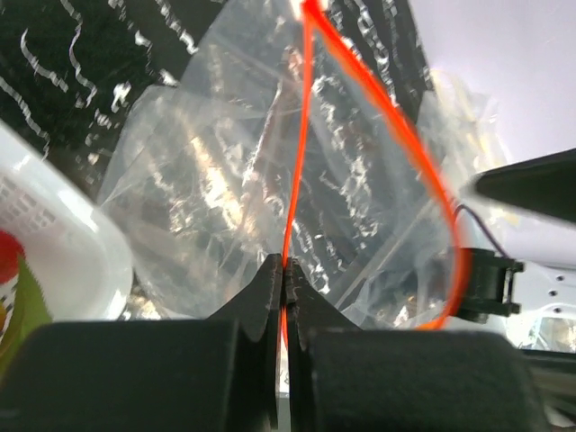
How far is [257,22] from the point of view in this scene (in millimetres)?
345

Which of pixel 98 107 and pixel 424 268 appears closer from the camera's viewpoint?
pixel 98 107

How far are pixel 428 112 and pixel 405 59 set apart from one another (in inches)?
3.37

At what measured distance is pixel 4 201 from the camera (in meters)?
0.172

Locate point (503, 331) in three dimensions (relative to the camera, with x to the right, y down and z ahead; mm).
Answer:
(486, 255, 788)

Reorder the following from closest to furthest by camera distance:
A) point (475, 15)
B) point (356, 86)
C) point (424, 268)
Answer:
1. point (356, 86)
2. point (424, 268)
3. point (475, 15)

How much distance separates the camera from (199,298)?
31.2 cm

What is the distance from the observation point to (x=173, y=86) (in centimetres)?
29.3

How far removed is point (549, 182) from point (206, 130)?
25.5 centimetres

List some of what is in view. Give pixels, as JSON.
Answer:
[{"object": "zipper", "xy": [301, 135]}]

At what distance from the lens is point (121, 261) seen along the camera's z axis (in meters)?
0.173

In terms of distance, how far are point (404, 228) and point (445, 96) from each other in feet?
0.672

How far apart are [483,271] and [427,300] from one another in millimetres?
93

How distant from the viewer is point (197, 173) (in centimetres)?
30.9

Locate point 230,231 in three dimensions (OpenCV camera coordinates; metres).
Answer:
(-0.055, 0.012, 0.331)

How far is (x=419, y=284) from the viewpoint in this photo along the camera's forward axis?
1.589ft

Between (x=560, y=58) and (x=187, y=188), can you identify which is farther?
(x=560, y=58)

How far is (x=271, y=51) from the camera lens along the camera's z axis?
0.357 meters
